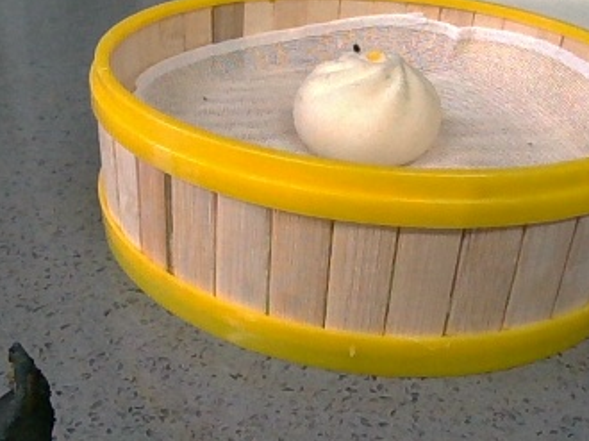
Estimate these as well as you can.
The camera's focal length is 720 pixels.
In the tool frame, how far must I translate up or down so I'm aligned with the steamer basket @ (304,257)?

Down by 1.2in.

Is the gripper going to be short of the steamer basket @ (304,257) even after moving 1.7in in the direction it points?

Yes.

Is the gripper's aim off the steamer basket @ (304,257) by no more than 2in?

Yes.

